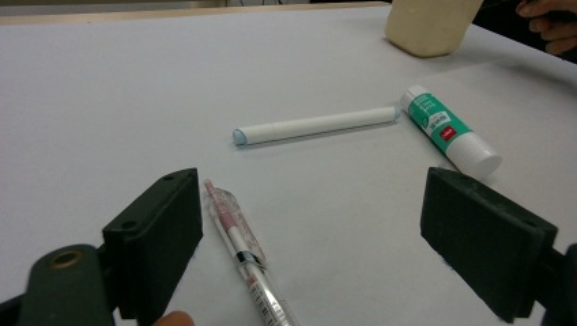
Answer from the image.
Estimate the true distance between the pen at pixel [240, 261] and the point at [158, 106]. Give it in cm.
Around 15.4cm
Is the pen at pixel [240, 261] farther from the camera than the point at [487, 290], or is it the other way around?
The pen at pixel [240, 261]
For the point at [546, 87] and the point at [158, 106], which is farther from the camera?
The point at [546, 87]
